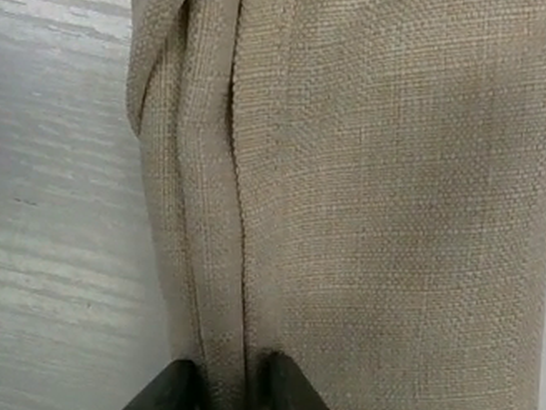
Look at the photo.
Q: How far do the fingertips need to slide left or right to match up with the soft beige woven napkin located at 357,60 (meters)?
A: 0.027 m to the right to line up with the soft beige woven napkin located at 357,60.
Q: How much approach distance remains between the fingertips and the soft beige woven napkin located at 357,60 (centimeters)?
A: Around 4.3 cm forward.
